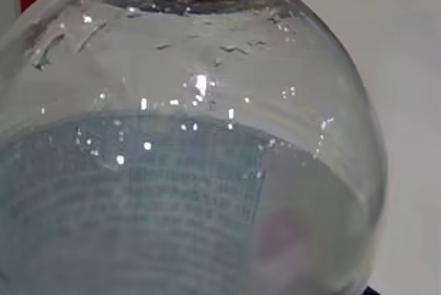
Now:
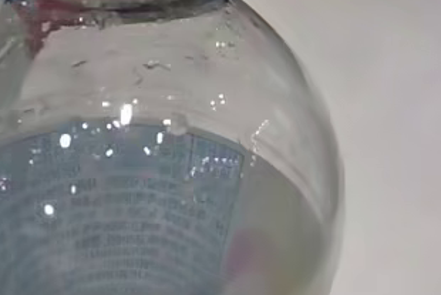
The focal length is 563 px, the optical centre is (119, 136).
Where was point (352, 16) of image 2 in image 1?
[359, 49]
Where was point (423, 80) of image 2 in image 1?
[430, 118]
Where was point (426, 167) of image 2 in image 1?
[435, 198]
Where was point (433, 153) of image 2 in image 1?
out of view
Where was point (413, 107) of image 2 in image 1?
[421, 141]
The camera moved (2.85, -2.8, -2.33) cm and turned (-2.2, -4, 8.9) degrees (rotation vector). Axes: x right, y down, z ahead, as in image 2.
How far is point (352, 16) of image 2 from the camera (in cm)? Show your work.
In image 1: (359, 49)
Lens distortion: small
Without the rotation = (359, 49) rotated by (2.2, 4, -8.9) degrees = (390, -17)
Parallax in x = 390 - 352 = 38 px
Pixels from centre = 390 - 119 = 271 px
Depth = (focal length * move right - pixels from centre * move ahead) / parallax = (563 * 2.85 - 271 * (-2.33)) / 38 = (1604.55 - (-631.43)) / 38 = 2235.98 / 38 = 58.8 cm
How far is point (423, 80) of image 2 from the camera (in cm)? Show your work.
In image 1: (430, 118)
Lens distortion: small
Without the rotation = (430, 118) rotated by (2.2, 4, -8.9) degrees = (476, 42)
Parallax in x = 476 - 423 = 53 px
Pixels from centre = 476 - 119 = 357 px
Depth = (focal length * move right - pixels from centre * move ahead) / parallax = (563 * 2.85 - 357 * (-2.33)) / 53 = (1604.55 - (-831.81)) / 53 = 2436.36 / 53 = 46.0 cm
